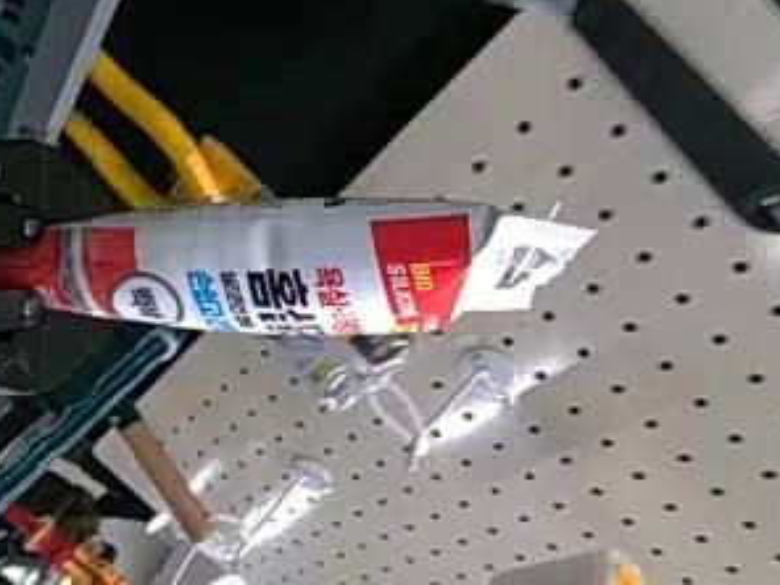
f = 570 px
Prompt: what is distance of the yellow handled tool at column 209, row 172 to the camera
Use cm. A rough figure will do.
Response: 25

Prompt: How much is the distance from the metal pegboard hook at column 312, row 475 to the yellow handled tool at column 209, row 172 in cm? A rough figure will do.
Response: 28

